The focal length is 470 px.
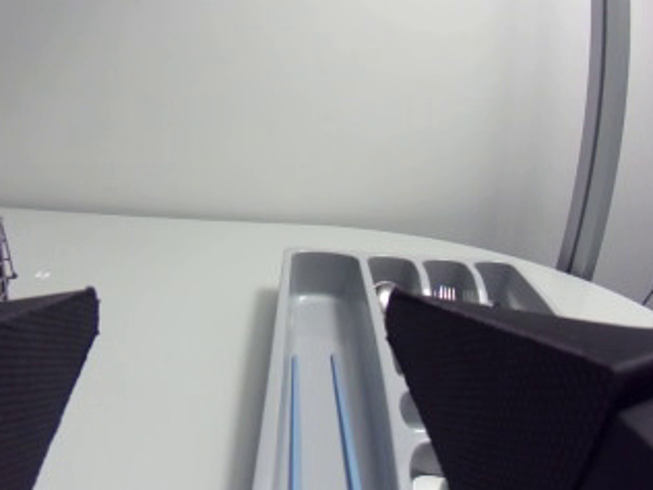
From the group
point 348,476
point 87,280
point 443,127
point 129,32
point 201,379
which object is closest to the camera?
point 348,476

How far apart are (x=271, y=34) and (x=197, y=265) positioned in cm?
39.9

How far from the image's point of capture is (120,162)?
0.738 m

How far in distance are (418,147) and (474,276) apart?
0.382 m

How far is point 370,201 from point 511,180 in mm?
298

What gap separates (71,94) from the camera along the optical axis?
2.225ft

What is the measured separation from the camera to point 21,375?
6.8 cm

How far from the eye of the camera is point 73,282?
0.503 metres

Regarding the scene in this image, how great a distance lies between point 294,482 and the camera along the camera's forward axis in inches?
11.08

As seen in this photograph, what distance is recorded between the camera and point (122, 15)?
0.650 m

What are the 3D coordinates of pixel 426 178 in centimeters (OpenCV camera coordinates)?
(18.7, -11.8, 85.3)

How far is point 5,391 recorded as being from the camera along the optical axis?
6.3cm

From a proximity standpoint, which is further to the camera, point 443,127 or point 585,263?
point 443,127

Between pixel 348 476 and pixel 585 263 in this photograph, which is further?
pixel 585 263

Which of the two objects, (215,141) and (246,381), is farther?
(215,141)

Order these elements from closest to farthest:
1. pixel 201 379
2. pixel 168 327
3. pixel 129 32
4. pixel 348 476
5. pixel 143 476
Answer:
pixel 143 476 → pixel 348 476 → pixel 201 379 → pixel 168 327 → pixel 129 32

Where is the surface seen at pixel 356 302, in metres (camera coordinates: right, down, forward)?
(0.033, 0.063, 0.506)

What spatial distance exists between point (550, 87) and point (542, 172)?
172mm

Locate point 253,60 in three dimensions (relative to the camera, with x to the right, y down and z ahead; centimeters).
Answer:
(-11.6, -30.1, 72.2)

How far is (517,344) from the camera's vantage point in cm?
7.3

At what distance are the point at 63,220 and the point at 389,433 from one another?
2.092 ft

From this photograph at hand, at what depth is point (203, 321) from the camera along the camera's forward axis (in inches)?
18.55

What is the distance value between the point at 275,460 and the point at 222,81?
2.052 ft
